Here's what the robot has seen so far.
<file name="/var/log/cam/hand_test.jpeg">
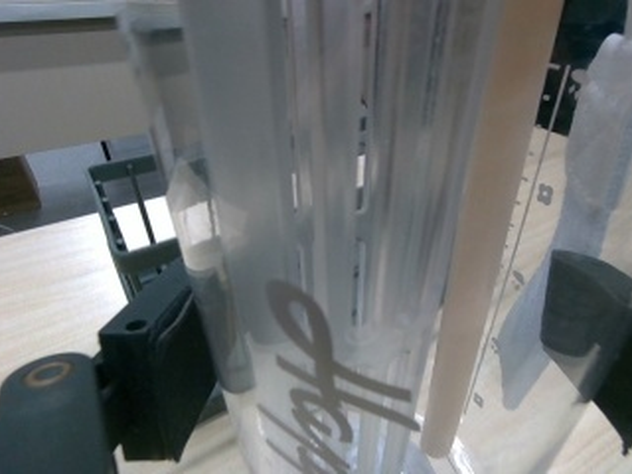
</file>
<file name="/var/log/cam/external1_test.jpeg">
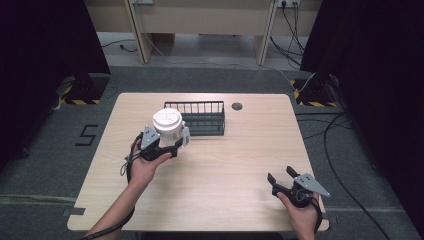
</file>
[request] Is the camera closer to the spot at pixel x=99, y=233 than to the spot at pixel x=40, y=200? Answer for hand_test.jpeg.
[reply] Yes.
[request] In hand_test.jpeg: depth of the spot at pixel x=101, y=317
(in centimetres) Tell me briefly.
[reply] About 28.6 centimeters.
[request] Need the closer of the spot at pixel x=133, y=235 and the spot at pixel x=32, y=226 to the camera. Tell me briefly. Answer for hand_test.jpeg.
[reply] The spot at pixel x=133, y=235, I think.
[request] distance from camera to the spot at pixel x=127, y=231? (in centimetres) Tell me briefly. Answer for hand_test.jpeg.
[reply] 37.3 centimeters, roughly.
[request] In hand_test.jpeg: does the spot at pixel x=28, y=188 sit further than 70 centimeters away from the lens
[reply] Yes.
